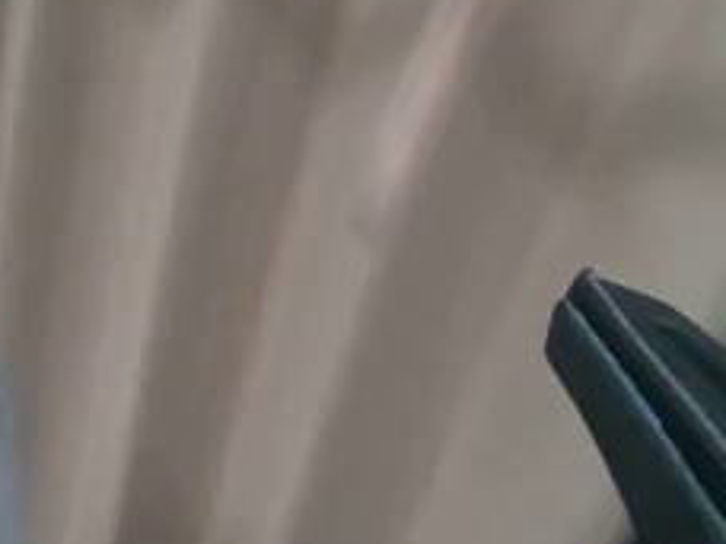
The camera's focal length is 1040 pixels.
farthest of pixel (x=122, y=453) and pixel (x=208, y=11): Pixel (x=122, y=453)
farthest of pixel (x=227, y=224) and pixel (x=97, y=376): Pixel (x=97, y=376)
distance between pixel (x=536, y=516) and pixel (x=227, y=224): 14in
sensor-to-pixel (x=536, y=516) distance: 36in
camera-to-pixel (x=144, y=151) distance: 34in
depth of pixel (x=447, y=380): 34in
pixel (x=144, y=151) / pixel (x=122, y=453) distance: 12in
